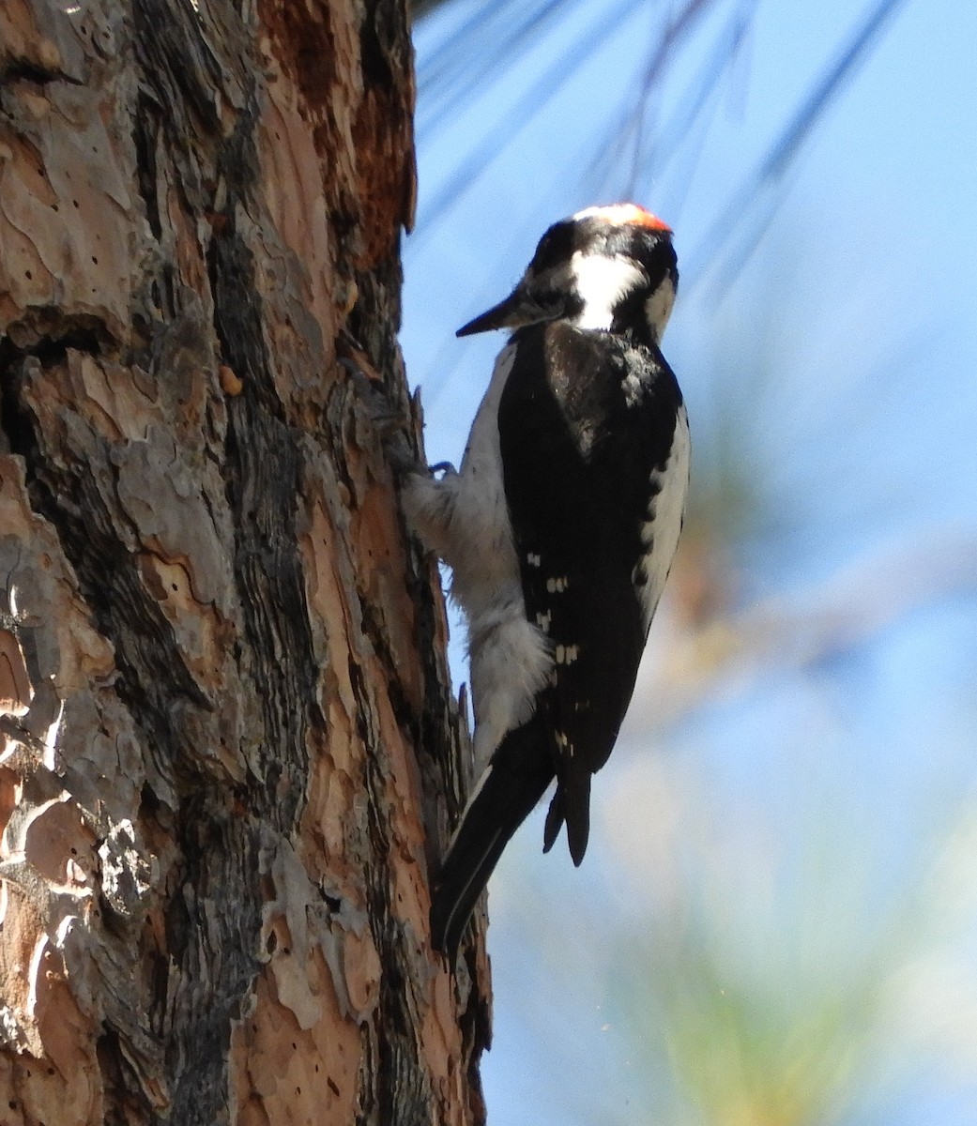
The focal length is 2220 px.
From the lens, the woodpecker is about 56.6 cm away.
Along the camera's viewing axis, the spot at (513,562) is 57.0 cm out.
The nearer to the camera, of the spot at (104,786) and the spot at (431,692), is the spot at (104,786).
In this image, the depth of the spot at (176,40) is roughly 46.5 cm.
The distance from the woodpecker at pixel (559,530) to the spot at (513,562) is 1.5 cm.
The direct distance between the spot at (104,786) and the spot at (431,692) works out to 11.8 cm.
